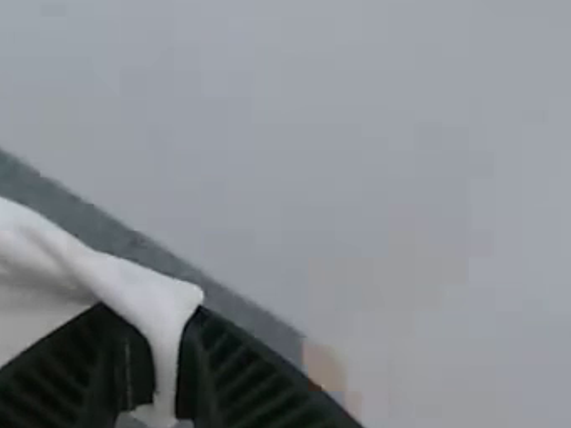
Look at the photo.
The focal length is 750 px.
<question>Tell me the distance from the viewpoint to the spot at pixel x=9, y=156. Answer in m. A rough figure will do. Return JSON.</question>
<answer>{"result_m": 0.52}</answer>
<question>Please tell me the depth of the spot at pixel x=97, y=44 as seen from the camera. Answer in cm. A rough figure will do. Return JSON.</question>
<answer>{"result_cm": 45}</answer>
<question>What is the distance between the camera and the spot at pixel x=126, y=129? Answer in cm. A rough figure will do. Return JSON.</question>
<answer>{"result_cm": 50}</answer>
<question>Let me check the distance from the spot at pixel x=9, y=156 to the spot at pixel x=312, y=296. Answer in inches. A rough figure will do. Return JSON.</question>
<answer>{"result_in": 10}</answer>
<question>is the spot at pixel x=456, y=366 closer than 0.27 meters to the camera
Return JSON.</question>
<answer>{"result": false}</answer>
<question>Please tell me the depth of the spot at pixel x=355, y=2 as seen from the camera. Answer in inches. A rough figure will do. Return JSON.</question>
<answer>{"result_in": 16}</answer>
